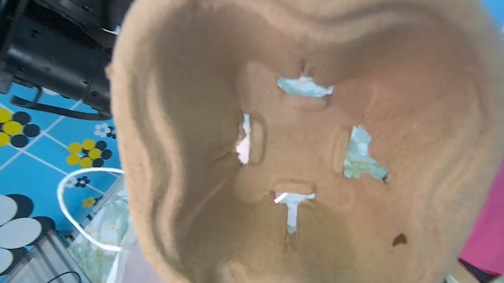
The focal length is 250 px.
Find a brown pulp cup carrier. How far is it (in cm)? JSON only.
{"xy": [233, 22], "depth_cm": 5.8}
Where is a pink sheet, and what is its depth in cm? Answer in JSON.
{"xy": [503, 247], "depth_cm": 37.0}
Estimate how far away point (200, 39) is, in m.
0.061
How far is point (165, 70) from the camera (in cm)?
6.0
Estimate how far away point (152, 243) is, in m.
0.072
